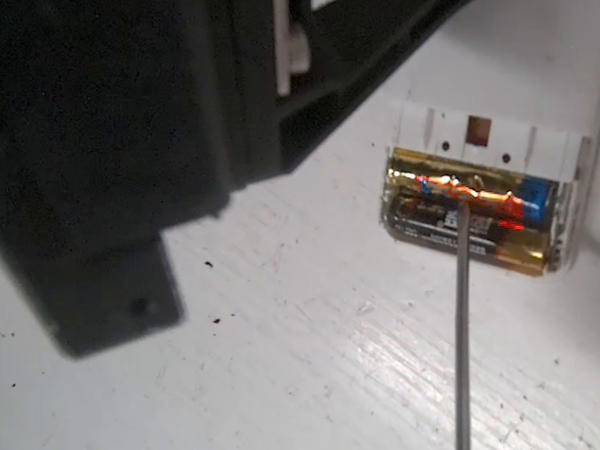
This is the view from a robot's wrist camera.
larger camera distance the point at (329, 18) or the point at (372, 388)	point at (372, 388)
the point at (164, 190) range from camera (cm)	6.0
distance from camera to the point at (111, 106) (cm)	5.3
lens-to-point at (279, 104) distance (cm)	8.5
